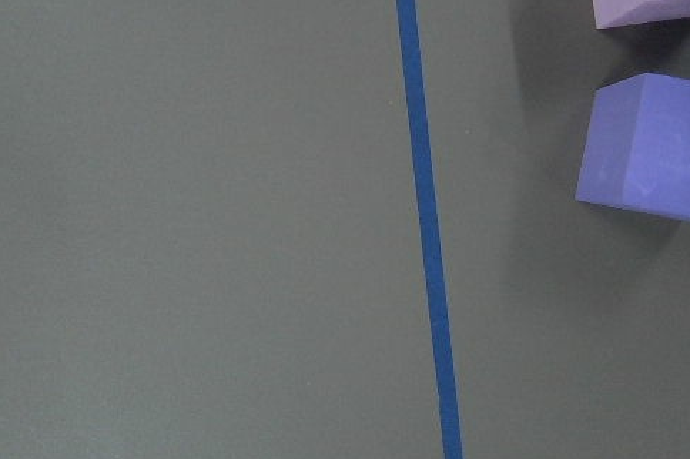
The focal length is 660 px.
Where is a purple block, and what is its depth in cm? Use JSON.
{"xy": [676, 147], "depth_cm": 29.6}
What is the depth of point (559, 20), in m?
0.36
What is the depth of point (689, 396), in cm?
36.0
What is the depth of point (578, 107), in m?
0.36
